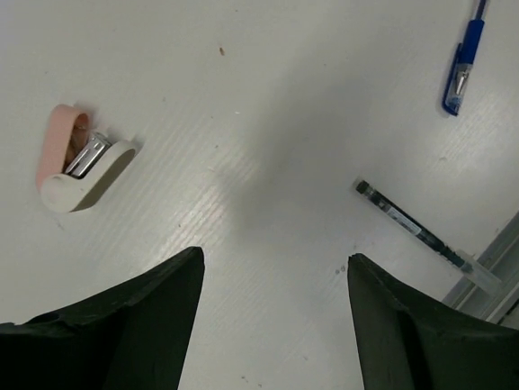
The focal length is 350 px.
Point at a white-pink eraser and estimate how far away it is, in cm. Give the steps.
Pixel: (83, 170)
Edge pixels: (46, 205), (94, 132)
Apparent size = √((94 - 46)² + (205 - 132)²) = 87 px
Physical size ≈ 5.7 cm
Distance = focal length × physical size / apparent size = 350 × 5.7 / 87 = 22.9 cm
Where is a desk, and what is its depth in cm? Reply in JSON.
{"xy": [270, 89], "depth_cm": 25.0}
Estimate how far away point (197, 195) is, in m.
0.26
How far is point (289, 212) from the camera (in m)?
0.27
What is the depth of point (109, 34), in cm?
23.8
